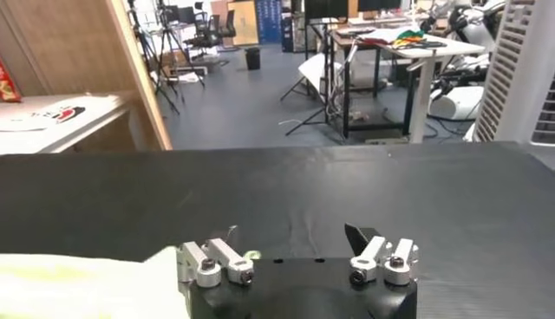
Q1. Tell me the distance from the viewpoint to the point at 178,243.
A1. 0.405 m

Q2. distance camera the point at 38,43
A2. 1.317 m

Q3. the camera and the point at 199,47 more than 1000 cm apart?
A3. no

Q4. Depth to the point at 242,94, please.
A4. 3.776 m

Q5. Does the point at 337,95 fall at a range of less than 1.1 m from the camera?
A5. no

